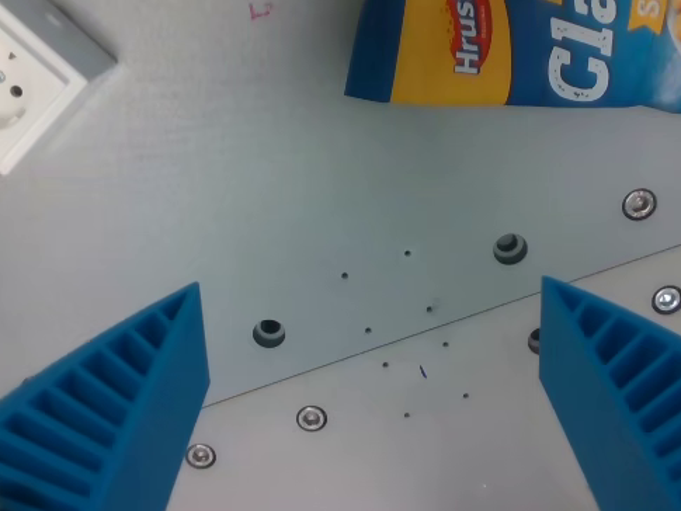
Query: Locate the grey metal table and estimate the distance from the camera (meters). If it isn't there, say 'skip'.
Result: (233, 174), 0.437 m
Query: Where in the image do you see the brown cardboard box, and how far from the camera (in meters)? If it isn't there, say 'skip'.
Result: skip
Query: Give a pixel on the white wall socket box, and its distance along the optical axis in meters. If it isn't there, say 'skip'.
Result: (2, 62), 0.378 m
